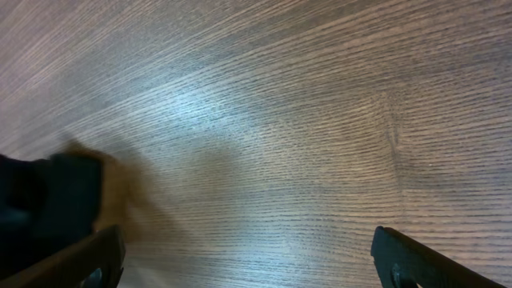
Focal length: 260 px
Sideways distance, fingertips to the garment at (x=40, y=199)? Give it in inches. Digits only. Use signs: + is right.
-7.8

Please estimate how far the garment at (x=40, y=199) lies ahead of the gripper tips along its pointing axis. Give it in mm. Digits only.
122

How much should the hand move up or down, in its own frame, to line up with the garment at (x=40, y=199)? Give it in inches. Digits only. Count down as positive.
3.0

